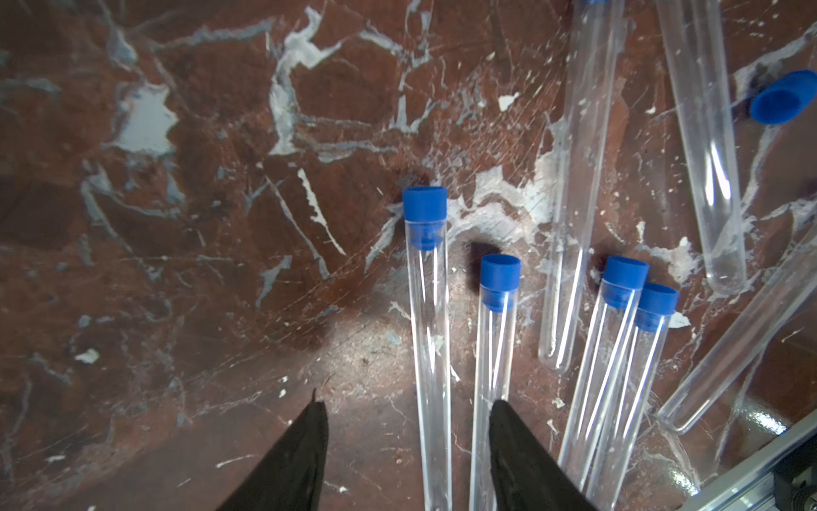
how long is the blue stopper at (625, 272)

2.2 centimeters

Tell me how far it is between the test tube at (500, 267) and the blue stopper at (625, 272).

6.2 centimeters

